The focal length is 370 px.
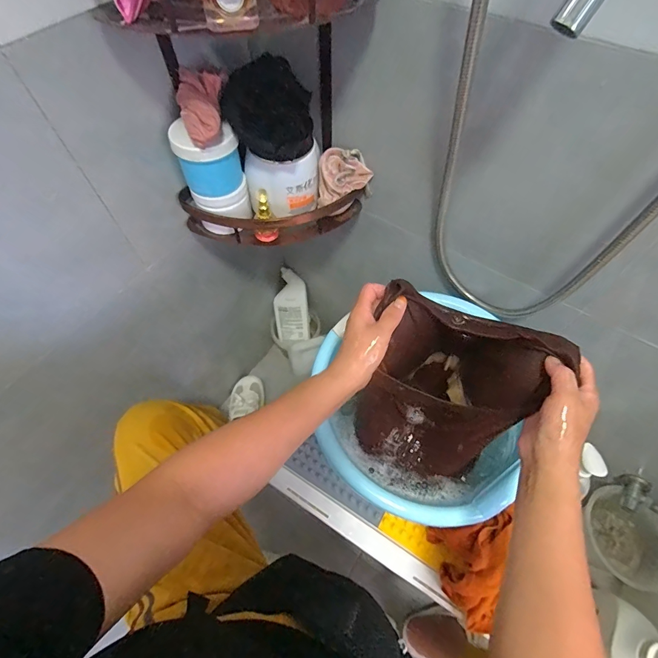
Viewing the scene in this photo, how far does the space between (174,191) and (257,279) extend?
13.95 inches

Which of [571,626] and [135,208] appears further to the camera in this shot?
[135,208]

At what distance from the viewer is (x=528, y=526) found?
332mm

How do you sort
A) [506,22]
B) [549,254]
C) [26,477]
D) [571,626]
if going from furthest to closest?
1. [26,477]
2. [549,254]
3. [506,22]
4. [571,626]

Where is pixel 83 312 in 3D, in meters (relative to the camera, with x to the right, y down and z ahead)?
(-0.354, -0.023, 0.535)

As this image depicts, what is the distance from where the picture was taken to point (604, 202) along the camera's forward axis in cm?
42.1

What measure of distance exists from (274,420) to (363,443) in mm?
241

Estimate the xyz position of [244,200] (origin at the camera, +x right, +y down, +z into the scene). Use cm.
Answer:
(-12.9, -19.6, 56.9)

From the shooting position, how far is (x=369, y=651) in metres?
0.397

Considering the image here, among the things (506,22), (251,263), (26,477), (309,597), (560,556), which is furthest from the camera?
(251,263)

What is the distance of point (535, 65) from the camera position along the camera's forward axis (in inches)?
14.42

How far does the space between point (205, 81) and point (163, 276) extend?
307mm

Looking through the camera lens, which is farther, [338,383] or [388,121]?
[388,121]

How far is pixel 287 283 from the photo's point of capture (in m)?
0.966

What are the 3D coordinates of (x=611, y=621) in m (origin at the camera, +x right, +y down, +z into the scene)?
(0.501, 0.519, 0.659)

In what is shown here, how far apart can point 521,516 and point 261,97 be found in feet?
1.821

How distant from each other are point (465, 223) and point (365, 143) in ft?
0.636

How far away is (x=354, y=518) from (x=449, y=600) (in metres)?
0.176

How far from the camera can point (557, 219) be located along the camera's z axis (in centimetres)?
46.7

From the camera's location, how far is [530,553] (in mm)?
319

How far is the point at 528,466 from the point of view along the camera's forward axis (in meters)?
0.364

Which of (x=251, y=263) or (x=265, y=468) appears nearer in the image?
(x=265, y=468)

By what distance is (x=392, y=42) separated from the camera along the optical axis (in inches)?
16.96
